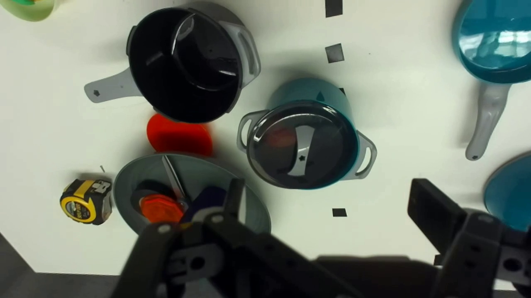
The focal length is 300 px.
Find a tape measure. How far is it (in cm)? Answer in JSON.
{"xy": [85, 198], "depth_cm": 47.3}
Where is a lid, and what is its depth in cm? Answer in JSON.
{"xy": [303, 140], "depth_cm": 30.6}
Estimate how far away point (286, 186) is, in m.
0.350
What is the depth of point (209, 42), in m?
0.349
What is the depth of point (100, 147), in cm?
47.6
